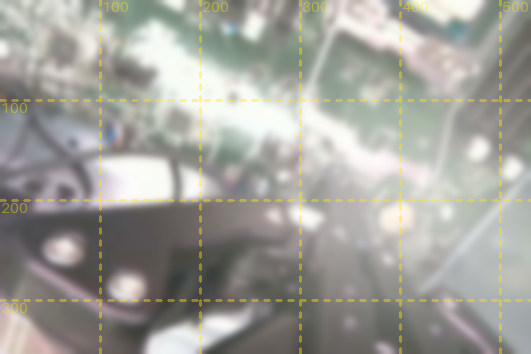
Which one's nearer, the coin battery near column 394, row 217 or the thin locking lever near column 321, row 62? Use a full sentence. Looking at the coin battery near column 394, row 217 and the thin locking lever near column 321, row 62, what sits nearer the lens is the thin locking lever.
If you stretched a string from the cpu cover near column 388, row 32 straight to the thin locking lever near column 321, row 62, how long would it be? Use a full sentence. The segment joining the cpu cover near column 388, row 32 and the thin locking lever near column 321, row 62 has a length of 1.2 in.
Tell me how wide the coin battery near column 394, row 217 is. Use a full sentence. The real-world width of the coin battery near column 394, row 217 is close to 0.8 in.
